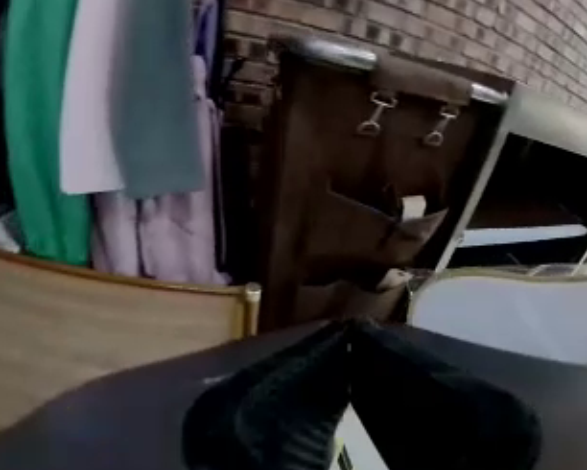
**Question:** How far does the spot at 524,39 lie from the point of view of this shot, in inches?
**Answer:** ~27.2 in

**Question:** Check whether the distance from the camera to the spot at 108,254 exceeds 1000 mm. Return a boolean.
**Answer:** false

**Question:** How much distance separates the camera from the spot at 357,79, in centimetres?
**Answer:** ~30.8 cm

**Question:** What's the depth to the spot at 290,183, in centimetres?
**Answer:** ~41.8 cm

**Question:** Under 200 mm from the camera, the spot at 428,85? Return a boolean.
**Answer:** false

